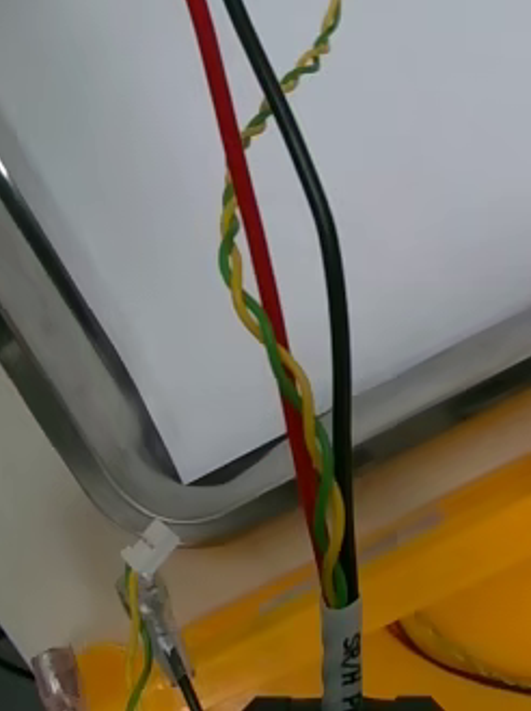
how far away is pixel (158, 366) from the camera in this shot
30.6 centimetres
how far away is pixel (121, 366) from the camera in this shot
30.8 centimetres
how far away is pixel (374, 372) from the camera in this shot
29.2 centimetres
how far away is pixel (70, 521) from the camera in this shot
33.6 centimetres
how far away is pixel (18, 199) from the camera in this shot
29.8 centimetres
